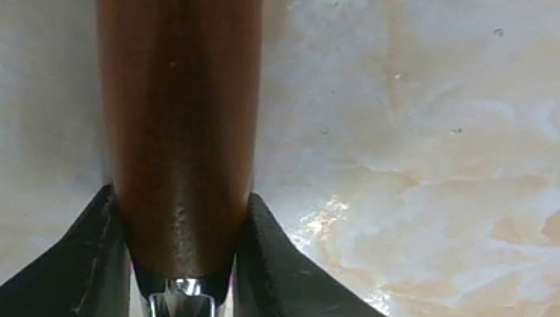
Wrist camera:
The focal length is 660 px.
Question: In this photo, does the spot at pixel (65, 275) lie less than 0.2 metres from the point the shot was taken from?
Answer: yes

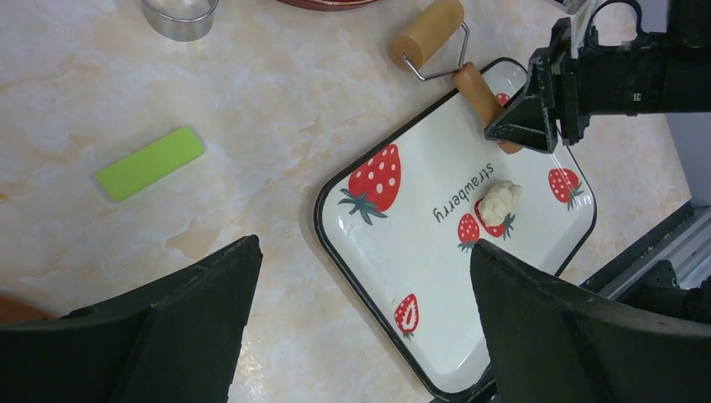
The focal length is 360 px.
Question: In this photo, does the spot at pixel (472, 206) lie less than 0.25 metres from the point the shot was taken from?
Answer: no

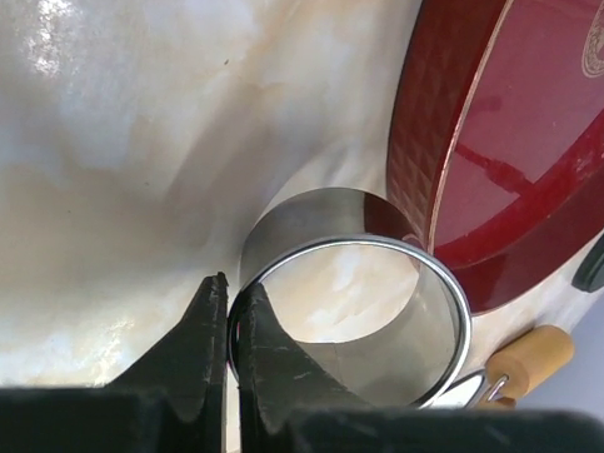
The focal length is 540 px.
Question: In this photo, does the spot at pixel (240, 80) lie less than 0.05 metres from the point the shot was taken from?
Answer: no

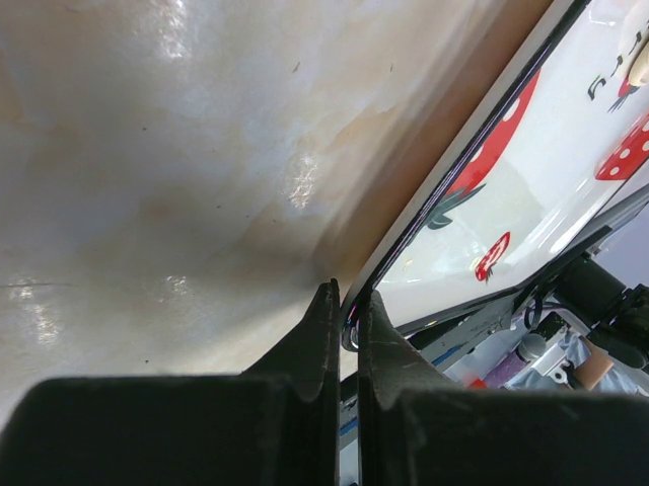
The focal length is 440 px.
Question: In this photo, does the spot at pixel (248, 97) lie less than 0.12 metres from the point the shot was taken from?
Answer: yes

